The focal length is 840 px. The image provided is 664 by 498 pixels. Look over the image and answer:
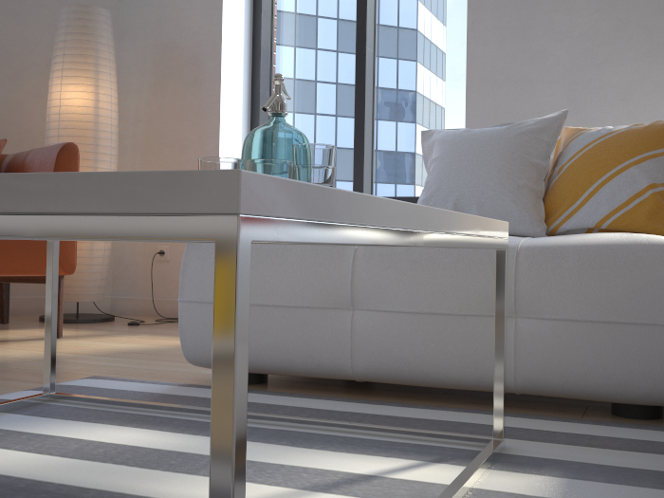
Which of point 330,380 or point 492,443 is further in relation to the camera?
point 330,380

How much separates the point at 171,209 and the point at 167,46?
161 inches

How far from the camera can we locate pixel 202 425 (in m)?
1.77

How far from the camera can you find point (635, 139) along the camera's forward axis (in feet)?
8.26

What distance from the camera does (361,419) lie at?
6.09 feet

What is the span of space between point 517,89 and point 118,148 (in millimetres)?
1976

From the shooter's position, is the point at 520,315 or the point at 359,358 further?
the point at 359,358

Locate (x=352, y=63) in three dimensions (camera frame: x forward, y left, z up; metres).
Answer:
(4.61, -0.11, 1.02)

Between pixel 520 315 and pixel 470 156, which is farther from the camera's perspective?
pixel 470 156

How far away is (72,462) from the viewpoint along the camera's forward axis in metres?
1.45

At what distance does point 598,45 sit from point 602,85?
183 mm

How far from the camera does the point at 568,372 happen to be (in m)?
1.94

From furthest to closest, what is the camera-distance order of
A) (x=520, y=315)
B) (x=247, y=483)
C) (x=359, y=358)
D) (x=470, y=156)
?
(x=470, y=156) → (x=359, y=358) → (x=520, y=315) → (x=247, y=483)

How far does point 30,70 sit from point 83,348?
2.00m

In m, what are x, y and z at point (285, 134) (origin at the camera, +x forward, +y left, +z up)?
(1.50, 0.08, 0.21)

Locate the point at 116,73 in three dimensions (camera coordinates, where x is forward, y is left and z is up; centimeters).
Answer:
(422, 108, 88)

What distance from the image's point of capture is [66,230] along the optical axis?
2.18 feet

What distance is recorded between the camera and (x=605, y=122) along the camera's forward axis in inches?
144

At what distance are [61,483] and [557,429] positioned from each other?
1015mm

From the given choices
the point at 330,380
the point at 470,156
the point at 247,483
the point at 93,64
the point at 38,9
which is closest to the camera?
the point at 247,483

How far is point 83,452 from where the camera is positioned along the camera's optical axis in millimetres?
1520

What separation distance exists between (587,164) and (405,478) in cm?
148

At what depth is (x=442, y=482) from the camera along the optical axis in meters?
1.36
